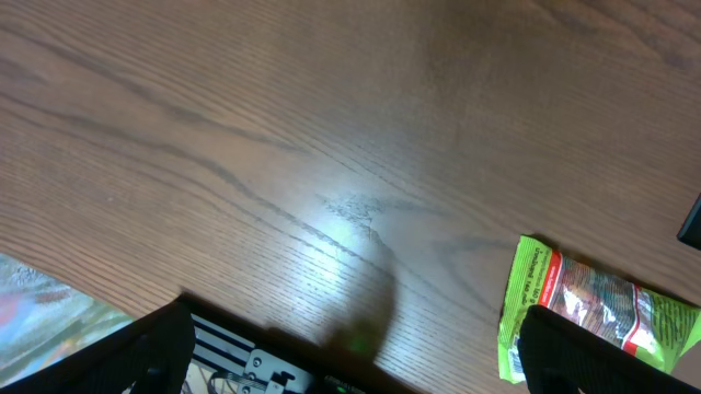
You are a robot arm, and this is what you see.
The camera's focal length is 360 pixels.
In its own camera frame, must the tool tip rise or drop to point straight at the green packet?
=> down
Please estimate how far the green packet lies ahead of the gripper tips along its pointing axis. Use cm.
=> 14.5
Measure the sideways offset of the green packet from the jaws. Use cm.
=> right by 24.4
